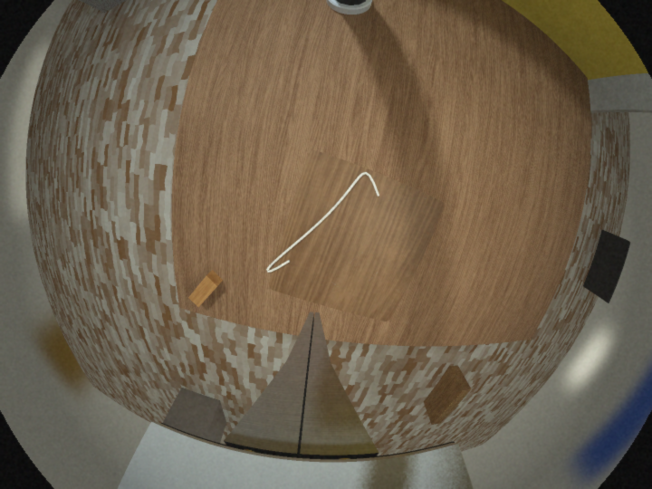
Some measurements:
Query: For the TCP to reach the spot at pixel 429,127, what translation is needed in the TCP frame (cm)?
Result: 19.5cm right, 19.9cm up, 25.8cm forward
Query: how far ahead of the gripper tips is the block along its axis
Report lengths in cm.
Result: 21.9cm
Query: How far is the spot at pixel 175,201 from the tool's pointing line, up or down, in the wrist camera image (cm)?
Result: 6.6cm up
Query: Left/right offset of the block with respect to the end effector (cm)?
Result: 24.5cm left
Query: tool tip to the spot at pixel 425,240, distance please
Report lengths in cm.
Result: 32.5cm
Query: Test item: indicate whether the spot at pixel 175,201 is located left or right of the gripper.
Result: left
